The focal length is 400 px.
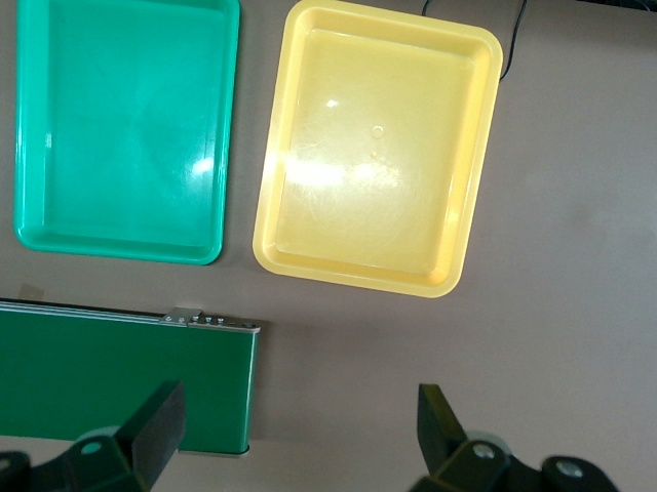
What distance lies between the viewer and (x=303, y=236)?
1.698 ft

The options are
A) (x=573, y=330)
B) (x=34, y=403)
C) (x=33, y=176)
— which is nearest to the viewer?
(x=34, y=403)

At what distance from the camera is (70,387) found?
1.498ft

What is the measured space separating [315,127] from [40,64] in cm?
34.2

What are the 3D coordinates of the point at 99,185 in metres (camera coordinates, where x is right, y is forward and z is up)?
(-0.296, 0.503, 0.080)

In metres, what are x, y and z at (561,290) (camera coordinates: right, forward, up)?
(0.314, 0.539, -0.059)

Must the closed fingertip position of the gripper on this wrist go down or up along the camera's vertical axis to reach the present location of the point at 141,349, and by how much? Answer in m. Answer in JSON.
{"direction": "down", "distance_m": 0.057}

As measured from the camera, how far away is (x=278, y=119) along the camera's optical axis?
0.47 meters

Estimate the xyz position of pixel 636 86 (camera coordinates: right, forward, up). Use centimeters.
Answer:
(39.9, 51.4, 21.1)

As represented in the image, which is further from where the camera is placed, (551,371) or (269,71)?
(551,371)

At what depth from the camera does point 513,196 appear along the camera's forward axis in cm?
52.3

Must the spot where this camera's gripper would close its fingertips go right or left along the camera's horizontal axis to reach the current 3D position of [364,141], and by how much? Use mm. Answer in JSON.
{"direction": "right", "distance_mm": 54}

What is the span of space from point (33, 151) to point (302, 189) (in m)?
0.33

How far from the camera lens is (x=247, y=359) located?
1.525 feet

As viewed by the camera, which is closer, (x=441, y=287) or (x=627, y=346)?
(x=441, y=287)

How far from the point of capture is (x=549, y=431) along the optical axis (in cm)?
55.9

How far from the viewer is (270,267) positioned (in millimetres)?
494

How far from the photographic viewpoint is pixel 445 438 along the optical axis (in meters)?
0.11

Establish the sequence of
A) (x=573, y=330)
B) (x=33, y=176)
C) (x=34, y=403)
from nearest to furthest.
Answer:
(x=34, y=403), (x=33, y=176), (x=573, y=330)

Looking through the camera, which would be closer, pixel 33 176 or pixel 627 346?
pixel 33 176

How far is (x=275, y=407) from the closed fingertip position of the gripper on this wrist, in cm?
41.4

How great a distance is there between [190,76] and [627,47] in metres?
0.56

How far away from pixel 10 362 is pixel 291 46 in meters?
0.49

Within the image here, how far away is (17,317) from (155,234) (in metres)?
0.17

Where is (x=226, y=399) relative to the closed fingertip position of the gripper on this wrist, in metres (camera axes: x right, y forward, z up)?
(-0.113, 0.303, -0.119)

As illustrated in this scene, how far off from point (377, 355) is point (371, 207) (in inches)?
7.85

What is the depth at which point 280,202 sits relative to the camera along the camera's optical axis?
1.677 ft
